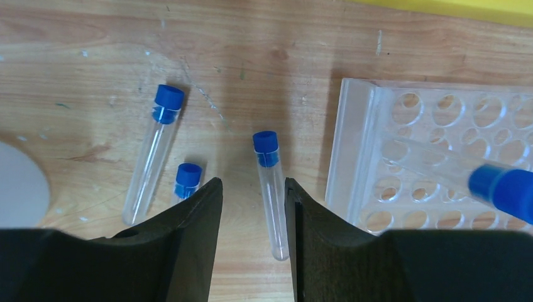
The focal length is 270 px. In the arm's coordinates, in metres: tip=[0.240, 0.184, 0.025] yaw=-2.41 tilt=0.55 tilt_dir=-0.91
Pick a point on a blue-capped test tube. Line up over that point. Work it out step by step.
Blue-capped test tube: pixel (265, 138)
Going straight down, the gripper lands at: (253, 178)
Offset right in the image ≈ 0.006 m
Offset up in the image ≈ 0.027 m
Image right, in the arm's axes = (cos(yaw), sin(yaw)) = (cos(-2.41), sin(-2.41)) = (-0.744, -0.668)
Image up, in the arm's axes = (-sin(yaw), cos(yaw)) = (0.668, -0.744)
Move = offset right · image right + offset up · image up = 0.006 · (-0.744, -0.668) + 0.027 · (0.668, -0.744) = (0.014, -0.024) m
Target = tip + move = (0.240, 0.184) + (0.014, -0.024) = (0.254, 0.160) m
Distance to move = √(0.014² + (-0.024)²) = 0.028 m
Lined up already (within 0.02 m)? 0.028 ≥ 0.02, so no
